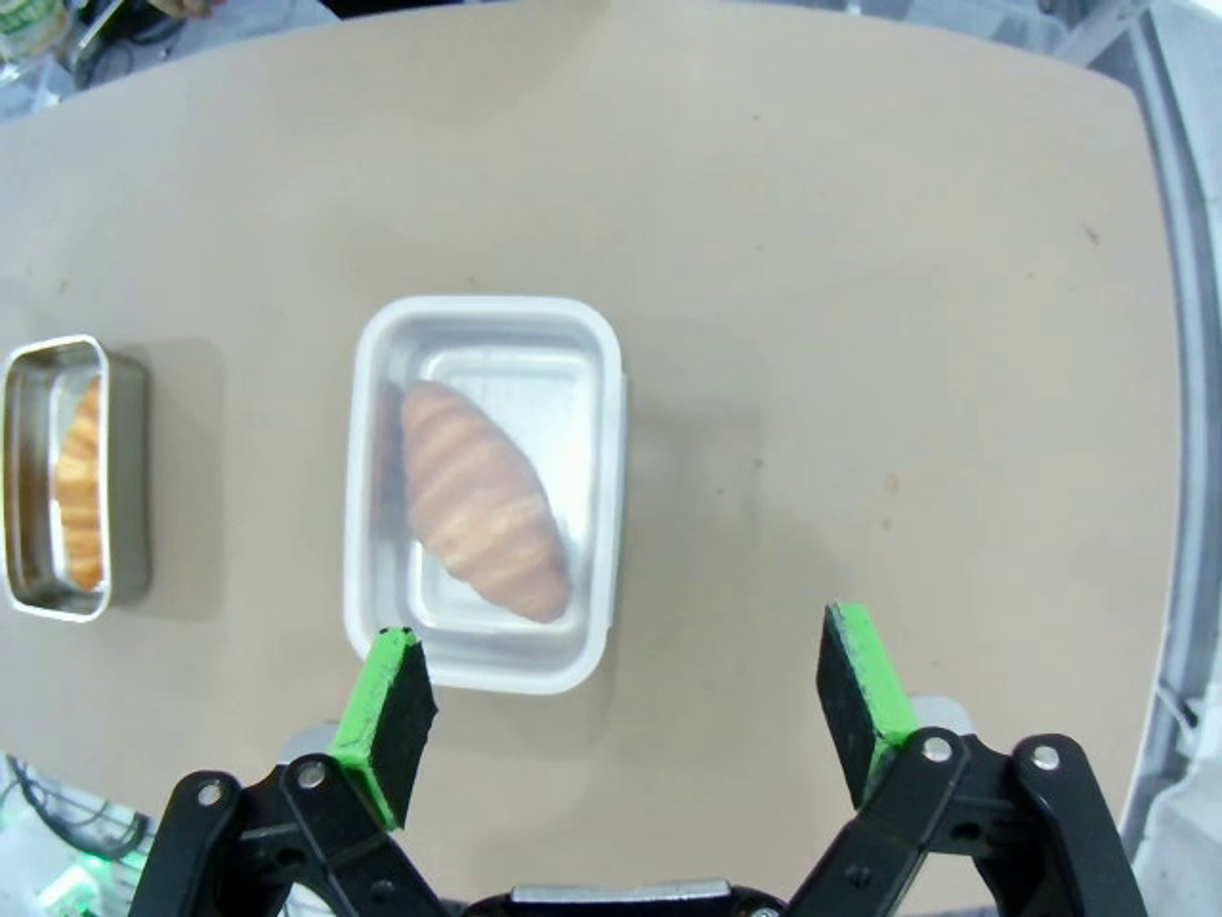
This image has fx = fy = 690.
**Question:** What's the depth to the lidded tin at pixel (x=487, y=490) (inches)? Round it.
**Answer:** 14in

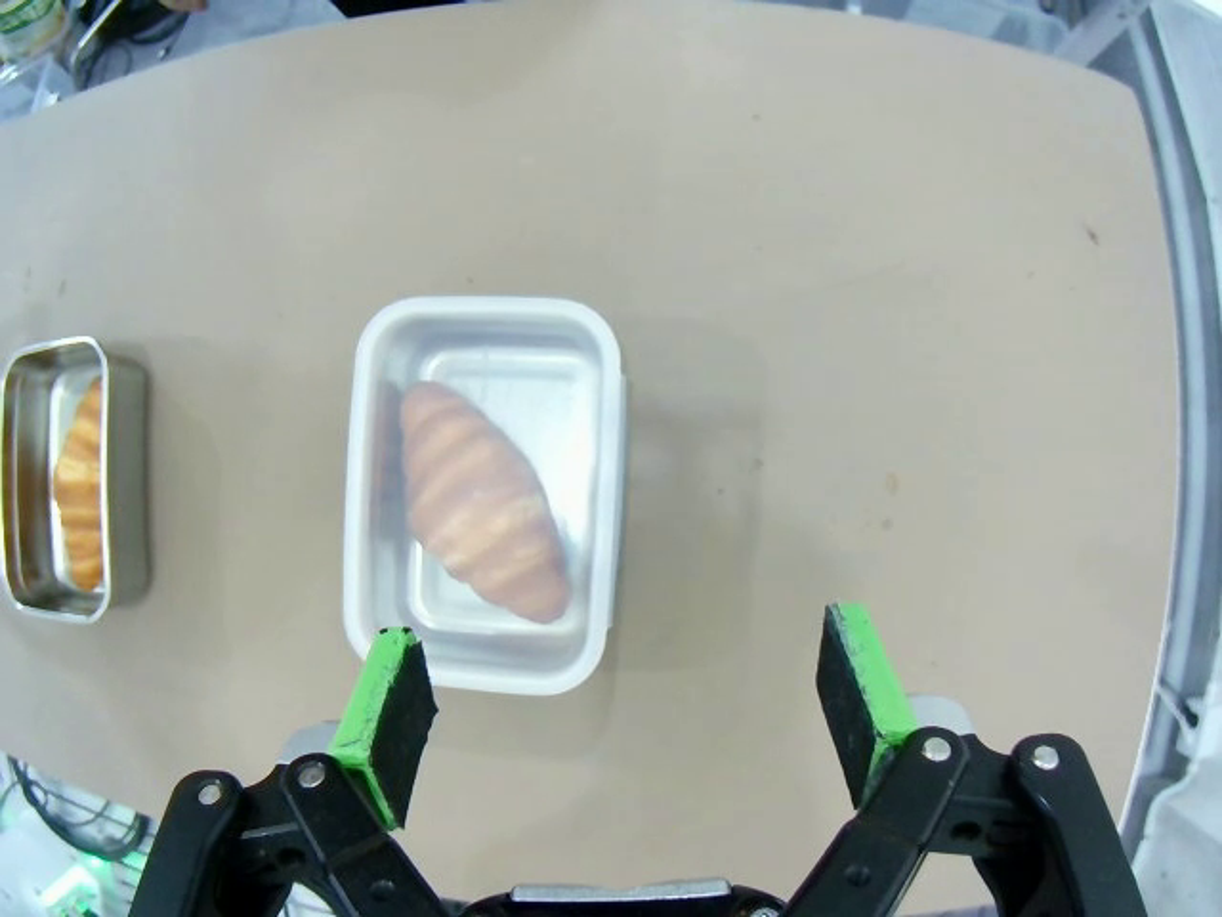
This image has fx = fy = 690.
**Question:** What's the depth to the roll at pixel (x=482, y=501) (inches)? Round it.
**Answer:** 14in

